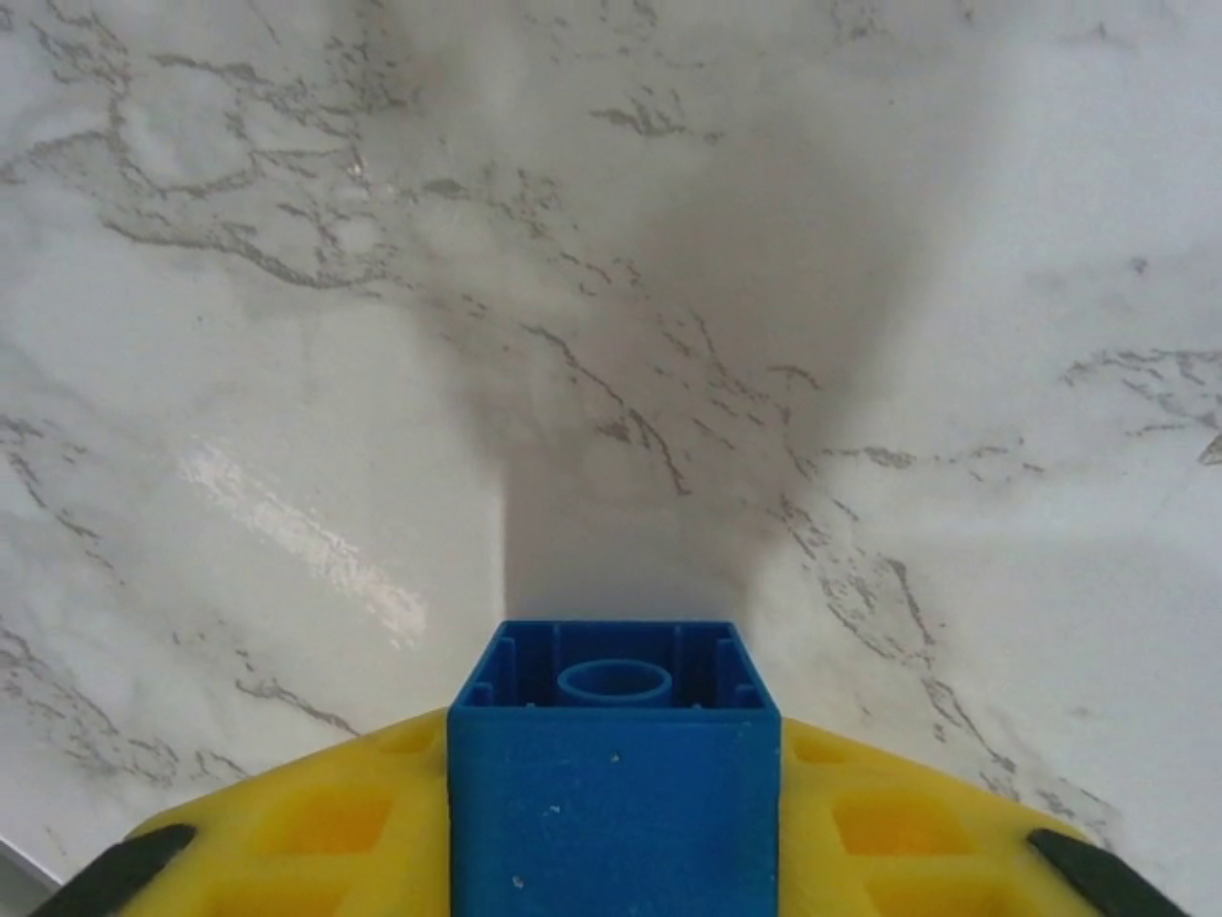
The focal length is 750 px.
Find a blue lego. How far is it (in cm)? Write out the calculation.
Location: (613, 784)
Edges: (449, 768), (779, 768)
Size in the image = 779 - 449 = 330 px
True size: about 3.1 cm
Distance = focal length * true size / size in the image = 750 * 3.1 / 330 = 7.0 cm
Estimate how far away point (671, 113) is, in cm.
9.9
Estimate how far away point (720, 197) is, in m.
0.100
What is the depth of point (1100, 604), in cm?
10.1
